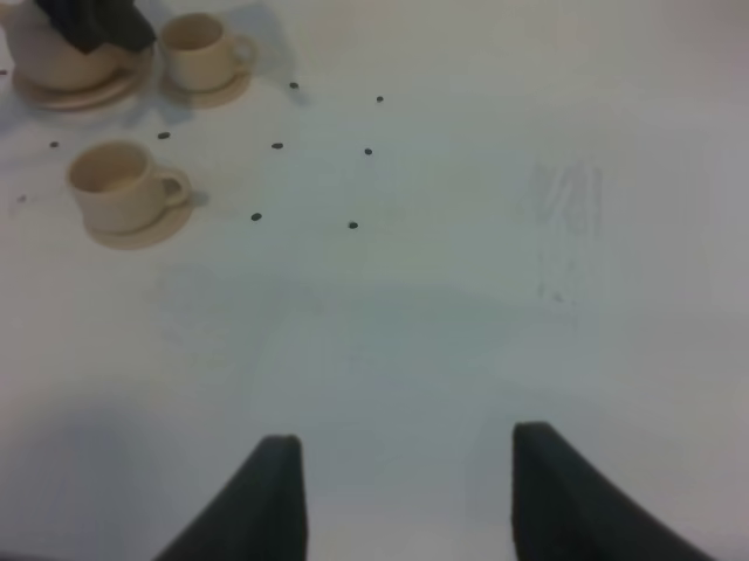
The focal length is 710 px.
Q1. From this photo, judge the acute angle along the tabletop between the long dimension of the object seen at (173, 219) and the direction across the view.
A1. 23 deg

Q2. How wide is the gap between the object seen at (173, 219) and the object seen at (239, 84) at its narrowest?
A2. 10 cm

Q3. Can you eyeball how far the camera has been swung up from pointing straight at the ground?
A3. 38 deg

